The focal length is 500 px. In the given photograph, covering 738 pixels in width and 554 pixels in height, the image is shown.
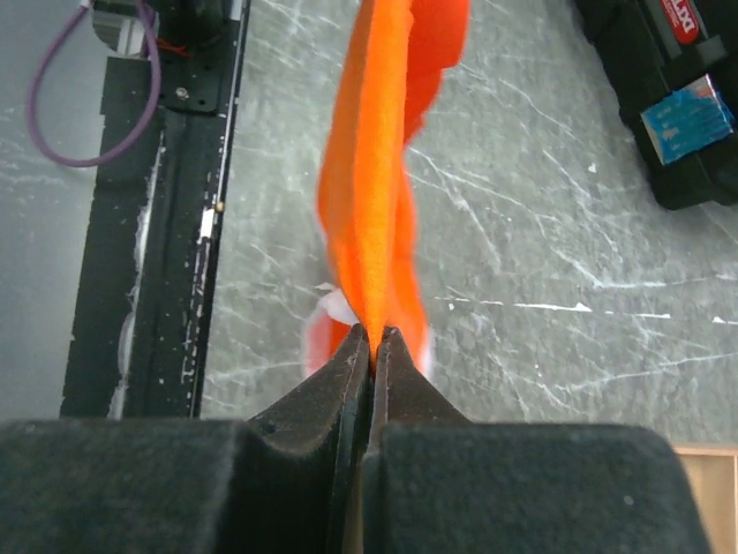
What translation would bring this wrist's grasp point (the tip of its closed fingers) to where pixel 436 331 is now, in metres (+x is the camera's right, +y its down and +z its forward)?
(0.073, 0.043, 0.405)

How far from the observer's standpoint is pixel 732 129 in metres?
0.477

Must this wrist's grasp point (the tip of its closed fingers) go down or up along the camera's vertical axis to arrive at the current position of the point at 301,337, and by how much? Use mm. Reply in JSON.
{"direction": "down", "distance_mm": 46}

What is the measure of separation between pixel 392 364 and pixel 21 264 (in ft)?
1.695

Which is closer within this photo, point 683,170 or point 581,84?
point 683,170

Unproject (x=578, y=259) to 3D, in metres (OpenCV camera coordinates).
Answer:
(0.255, -0.022, 0.594)

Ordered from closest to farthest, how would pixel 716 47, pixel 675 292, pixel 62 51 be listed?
pixel 716 47 → pixel 62 51 → pixel 675 292

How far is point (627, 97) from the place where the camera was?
1.990ft

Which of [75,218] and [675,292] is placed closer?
[75,218]

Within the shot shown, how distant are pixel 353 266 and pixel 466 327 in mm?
438

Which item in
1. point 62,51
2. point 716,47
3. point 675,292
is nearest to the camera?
point 716,47

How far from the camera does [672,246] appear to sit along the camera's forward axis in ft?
2.026

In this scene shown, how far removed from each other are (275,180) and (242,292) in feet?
0.414

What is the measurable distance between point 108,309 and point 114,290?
20 mm

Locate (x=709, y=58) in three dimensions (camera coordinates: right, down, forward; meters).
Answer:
(0.339, -0.217, 0.473)

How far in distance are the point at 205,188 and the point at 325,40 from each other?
223 mm

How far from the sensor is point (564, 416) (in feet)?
1.851

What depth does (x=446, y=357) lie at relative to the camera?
0.553m

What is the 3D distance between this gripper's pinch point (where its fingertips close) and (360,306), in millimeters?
13

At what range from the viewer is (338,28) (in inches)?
23.12

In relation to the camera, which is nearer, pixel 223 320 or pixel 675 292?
pixel 223 320

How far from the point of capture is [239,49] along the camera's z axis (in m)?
0.561

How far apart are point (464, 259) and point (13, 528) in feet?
1.830

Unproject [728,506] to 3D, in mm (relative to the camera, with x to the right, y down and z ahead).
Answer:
(408, 260, 543)

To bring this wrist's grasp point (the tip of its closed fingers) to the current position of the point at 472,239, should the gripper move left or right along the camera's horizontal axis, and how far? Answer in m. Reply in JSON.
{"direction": "right", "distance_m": 0.118}

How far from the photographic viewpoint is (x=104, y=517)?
3.1cm

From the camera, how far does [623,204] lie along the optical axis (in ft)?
2.015
